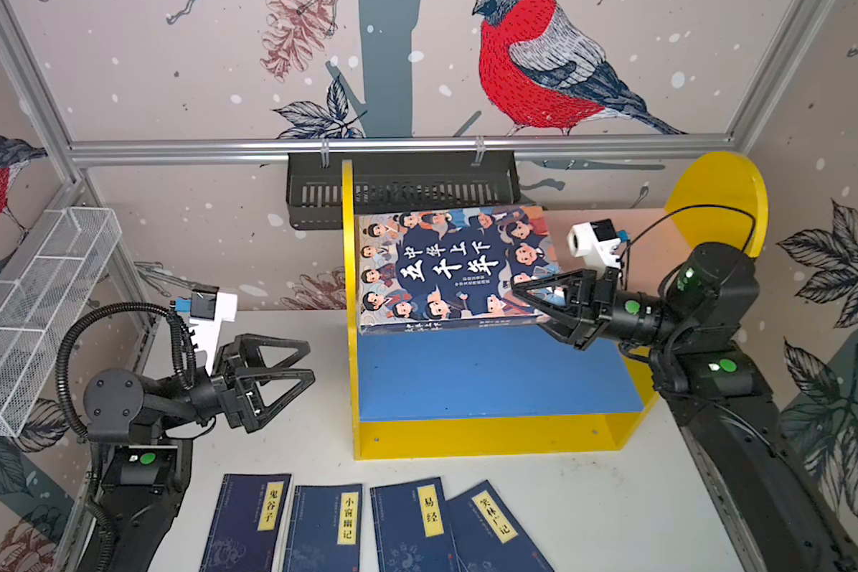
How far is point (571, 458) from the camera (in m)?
0.988
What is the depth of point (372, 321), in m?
0.602
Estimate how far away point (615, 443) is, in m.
0.989
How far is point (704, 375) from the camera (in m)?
0.511
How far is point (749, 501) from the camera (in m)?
0.465
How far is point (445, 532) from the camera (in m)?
0.866
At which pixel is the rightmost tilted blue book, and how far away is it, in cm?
(493, 552), 85.8 cm
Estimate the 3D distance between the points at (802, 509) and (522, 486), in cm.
53.3
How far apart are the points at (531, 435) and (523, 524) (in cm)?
18.0
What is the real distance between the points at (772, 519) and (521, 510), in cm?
49.4
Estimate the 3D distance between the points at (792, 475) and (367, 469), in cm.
64.8
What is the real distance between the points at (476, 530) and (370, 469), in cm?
21.6
